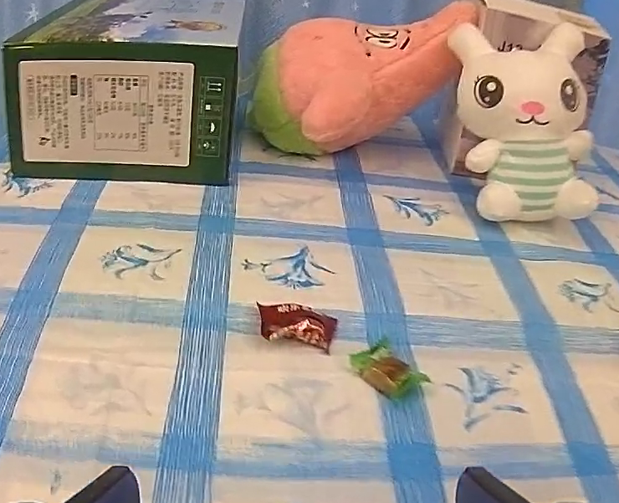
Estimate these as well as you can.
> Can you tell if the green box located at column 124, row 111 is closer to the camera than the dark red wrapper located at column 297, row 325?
nope
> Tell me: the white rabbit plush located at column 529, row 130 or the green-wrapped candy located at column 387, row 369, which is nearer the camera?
the green-wrapped candy
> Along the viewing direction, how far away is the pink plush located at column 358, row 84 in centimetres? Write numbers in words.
fifty-eight centimetres
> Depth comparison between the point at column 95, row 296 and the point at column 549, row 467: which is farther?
the point at column 95, row 296
